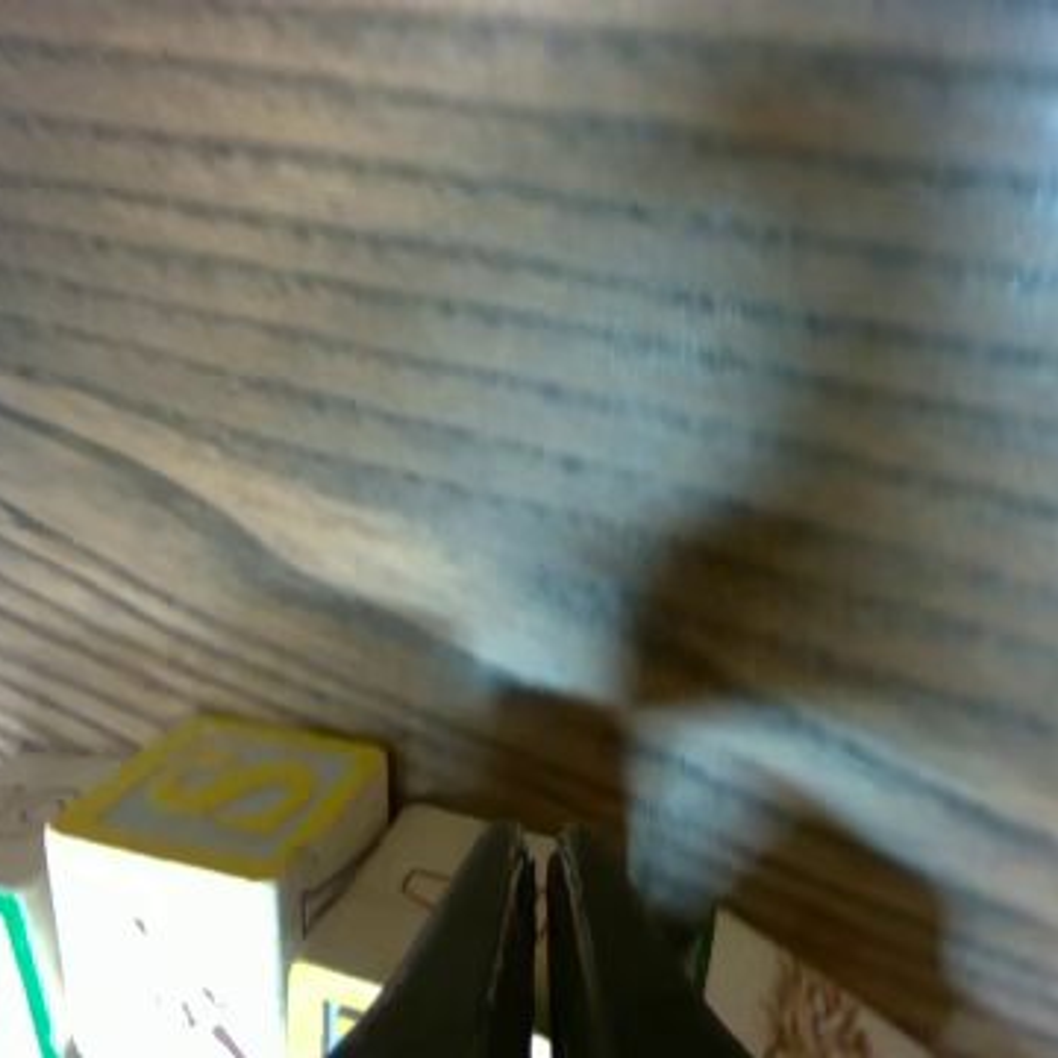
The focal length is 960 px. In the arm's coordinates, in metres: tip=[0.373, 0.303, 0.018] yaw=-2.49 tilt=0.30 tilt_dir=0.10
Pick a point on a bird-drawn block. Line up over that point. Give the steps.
Bird-drawn block: pixel (207, 850)
Where the gripper would land: (581, 763)
Gap right in the picture ≈ -0.035 m
Gap up in the picture ≈ -0.003 m
Picture right, in the arm's axes = (cos(yaw), sin(yaw)) = (cos(-2.49), sin(-2.49)) = (-0.795, -0.606)
Picture up, in the arm's axes = (-sin(yaw), cos(yaw)) = (0.606, -0.795)
Move = gap right * picture right + gap up * picture up = -0.035 * (-0.795, -0.606) + (-0.003) * (0.606, -0.795) = (0.026, 0.024) m
Goal = tip + move = (0.373, 0.303) + (0.026, 0.024) = (0.399, 0.327) m
Length of the move = sqrt(0.026^2 + 0.024^2) = 0.035 m
Lined up before moving (within 0.02 m)? 0.035 >= 0.02, so no
